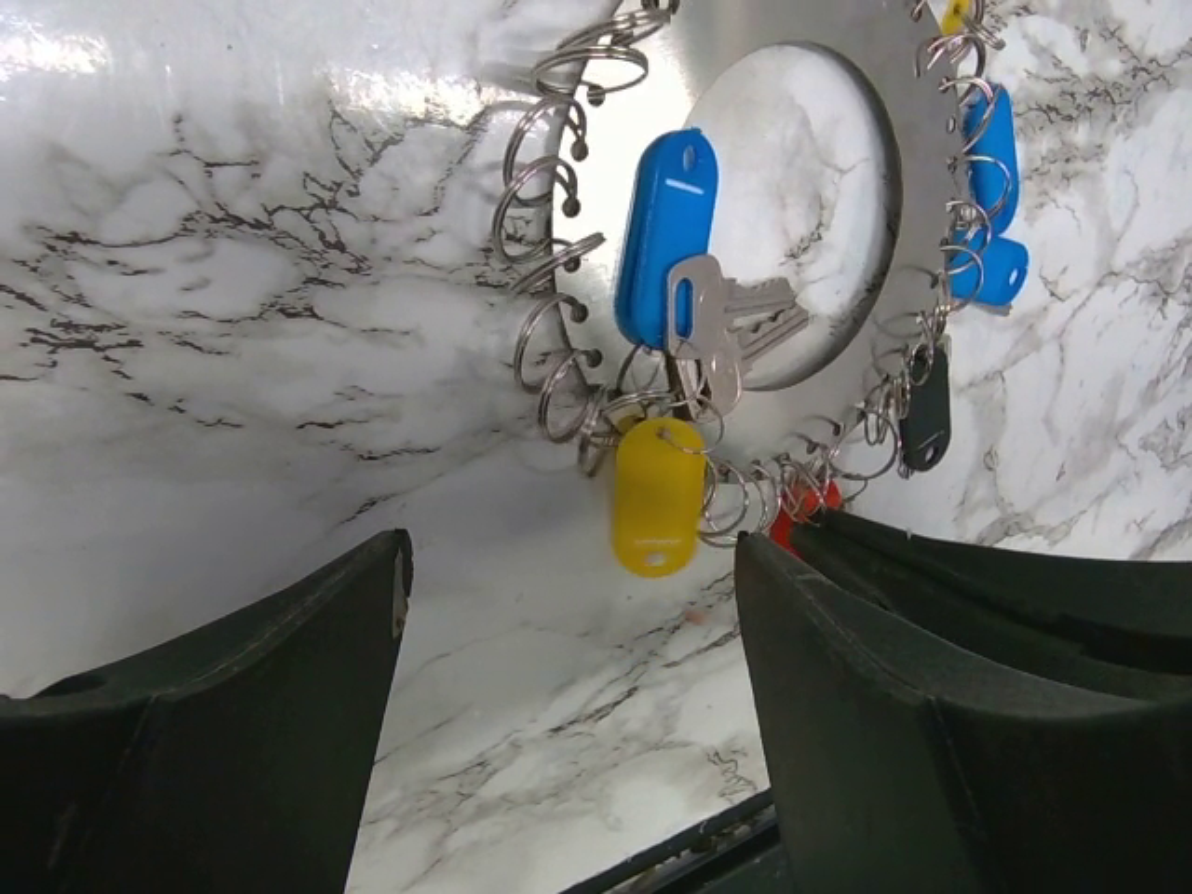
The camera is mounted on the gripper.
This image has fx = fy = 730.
[request] Tell me how wide the yellow tag at [660, 479] is.
[reply] I'd put it at 0.022 m.
[request] Please tell me how long the yellow tag at [660, 479] is.
[reply] Around 0.041 m, longest side.
